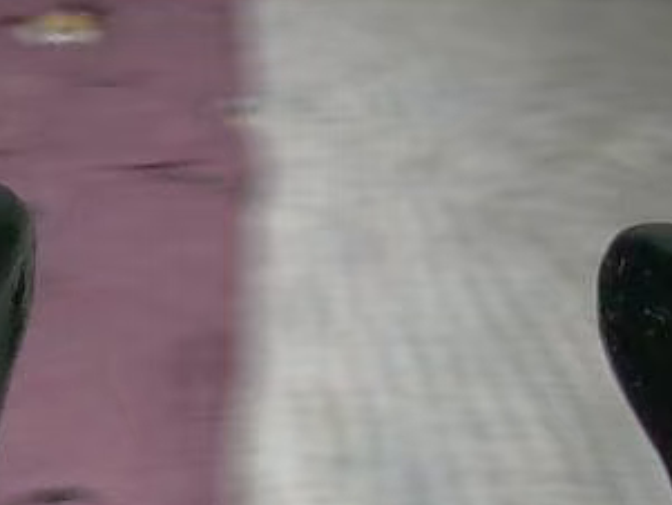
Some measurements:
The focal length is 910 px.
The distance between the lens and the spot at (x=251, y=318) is 68.8 cm.
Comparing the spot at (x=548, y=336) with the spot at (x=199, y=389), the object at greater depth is the spot at (x=548, y=336).
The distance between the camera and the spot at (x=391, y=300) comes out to 71.9 cm.
